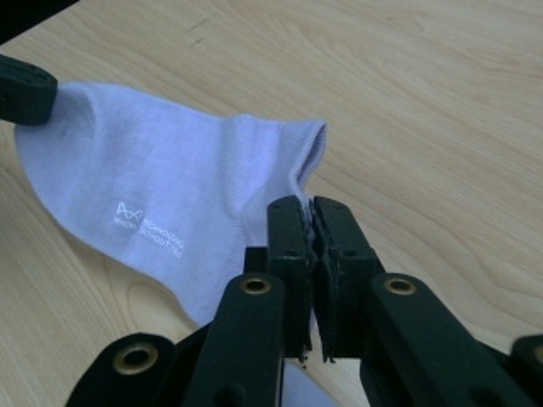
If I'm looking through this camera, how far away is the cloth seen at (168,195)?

17.1 cm

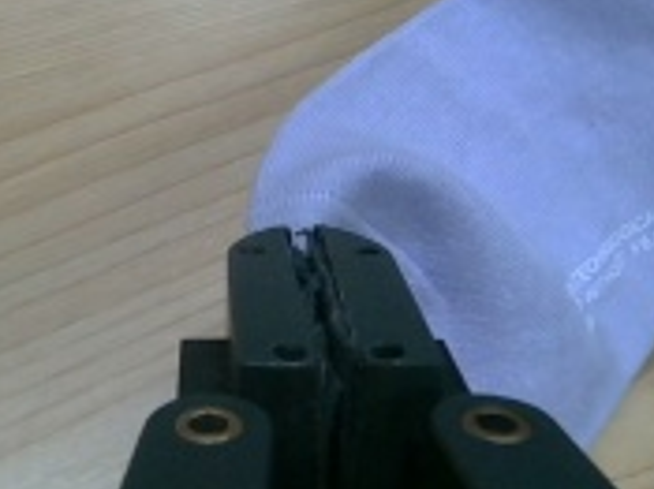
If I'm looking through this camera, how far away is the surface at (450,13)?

16.4 cm

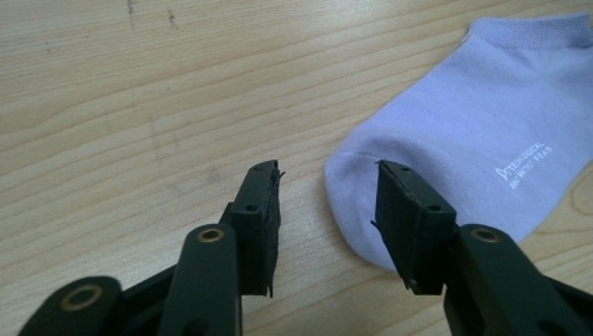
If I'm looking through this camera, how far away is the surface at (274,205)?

8.9 cm

